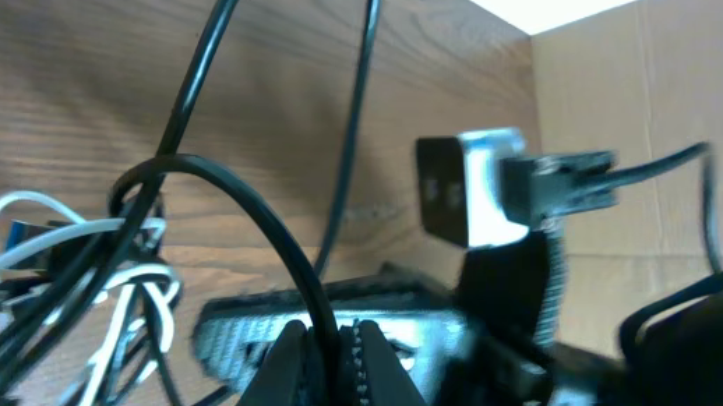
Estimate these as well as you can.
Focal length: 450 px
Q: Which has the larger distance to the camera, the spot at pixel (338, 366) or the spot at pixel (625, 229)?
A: The more distant is the spot at pixel (625, 229).
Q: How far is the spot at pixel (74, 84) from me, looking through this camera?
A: Close to 26.6 cm.
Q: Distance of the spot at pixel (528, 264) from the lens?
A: 15.9 cm, roughly.
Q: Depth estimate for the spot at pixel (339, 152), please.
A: 44.4 cm or so.
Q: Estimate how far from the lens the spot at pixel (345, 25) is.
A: The depth is 46.3 cm.
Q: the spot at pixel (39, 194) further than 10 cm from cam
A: Yes.
